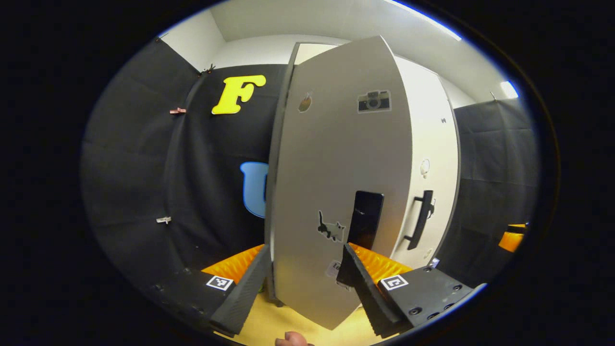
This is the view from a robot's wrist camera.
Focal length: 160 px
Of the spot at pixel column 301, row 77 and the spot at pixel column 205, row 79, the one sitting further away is the spot at pixel column 205, row 79.
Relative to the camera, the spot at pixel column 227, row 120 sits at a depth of 722 millimeters.
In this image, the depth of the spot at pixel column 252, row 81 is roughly 743 millimeters.
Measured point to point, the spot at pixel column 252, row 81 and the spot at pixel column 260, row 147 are 496 millimeters apart.
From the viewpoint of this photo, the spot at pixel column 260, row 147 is 766 millimeters away.
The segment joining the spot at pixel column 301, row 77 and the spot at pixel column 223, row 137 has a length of 601 millimeters.
